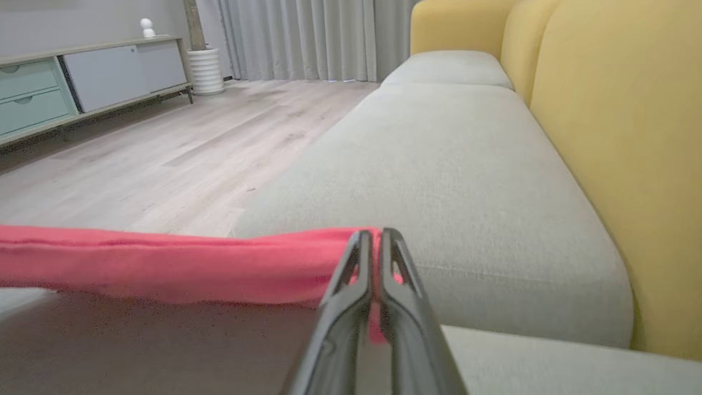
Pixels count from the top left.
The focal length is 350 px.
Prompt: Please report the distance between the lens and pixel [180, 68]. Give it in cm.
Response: 275.7 centimeters.

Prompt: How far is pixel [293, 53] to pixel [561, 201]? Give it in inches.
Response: They're about 137.7 inches apart.

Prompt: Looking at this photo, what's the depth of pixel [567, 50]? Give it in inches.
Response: About 33.4 inches.

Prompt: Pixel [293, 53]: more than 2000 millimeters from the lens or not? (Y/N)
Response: Y

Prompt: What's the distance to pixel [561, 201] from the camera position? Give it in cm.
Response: Roughly 50.2 centimeters from the viewpoint.

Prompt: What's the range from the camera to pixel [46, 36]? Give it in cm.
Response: That's 214.0 centimeters.

